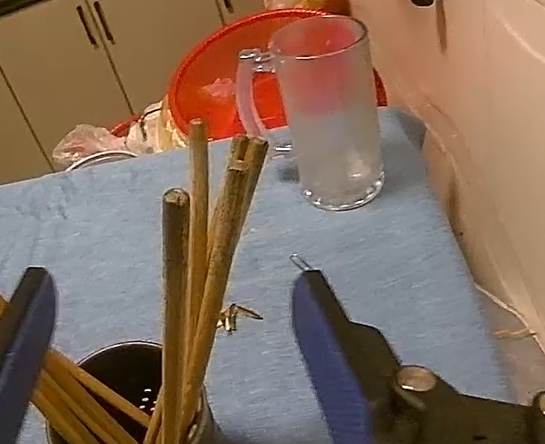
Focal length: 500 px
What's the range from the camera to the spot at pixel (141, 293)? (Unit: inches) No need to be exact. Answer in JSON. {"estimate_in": 16}
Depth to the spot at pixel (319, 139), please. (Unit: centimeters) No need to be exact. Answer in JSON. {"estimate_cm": 40}
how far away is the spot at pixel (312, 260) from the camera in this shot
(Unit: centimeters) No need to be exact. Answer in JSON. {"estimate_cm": 41}
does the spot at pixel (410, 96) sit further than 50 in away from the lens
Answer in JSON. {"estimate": false}
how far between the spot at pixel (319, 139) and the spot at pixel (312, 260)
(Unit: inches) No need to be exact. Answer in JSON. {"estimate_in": 4}
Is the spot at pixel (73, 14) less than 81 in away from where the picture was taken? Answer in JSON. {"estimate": true}
